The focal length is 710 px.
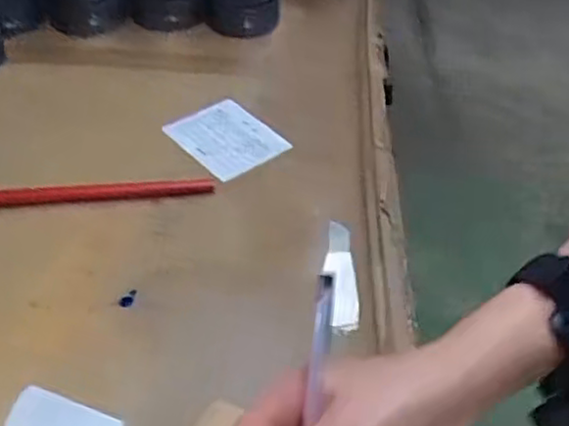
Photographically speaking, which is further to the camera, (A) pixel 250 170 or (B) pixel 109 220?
(A) pixel 250 170

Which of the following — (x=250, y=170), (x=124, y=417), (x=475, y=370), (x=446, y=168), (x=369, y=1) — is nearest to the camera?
(x=475, y=370)

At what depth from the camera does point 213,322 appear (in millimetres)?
548

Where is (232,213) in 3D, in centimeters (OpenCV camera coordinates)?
(-4.7, 0.0, 64.0)

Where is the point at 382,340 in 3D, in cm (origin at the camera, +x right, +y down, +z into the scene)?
(7.2, 9.3, 52.0)

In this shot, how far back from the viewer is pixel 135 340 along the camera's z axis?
53.2cm

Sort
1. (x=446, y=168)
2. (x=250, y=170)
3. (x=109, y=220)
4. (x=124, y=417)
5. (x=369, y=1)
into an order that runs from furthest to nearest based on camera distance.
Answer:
(x=446, y=168)
(x=369, y=1)
(x=250, y=170)
(x=109, y=220)
(x=124, y=417)

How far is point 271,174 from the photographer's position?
0.69 m

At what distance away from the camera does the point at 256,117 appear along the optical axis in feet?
2.43

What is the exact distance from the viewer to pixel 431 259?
1.71 m

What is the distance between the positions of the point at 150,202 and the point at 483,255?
1336 mm

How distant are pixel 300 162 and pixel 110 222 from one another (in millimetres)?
199

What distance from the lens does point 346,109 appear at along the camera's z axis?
0.77 meters

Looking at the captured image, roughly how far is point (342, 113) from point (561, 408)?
0.46m

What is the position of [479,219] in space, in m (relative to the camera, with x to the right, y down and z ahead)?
(0.508, 0.018, 1.826)

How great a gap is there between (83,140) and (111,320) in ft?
0.97

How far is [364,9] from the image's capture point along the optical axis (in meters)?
1.00

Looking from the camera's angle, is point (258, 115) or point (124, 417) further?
point (258, 115)

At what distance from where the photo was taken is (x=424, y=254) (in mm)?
1720

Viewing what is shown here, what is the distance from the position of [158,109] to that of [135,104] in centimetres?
2.5

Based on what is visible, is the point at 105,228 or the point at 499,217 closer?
the point at 105,228

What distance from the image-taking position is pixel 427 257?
1718 mm

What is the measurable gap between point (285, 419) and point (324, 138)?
1.425ft
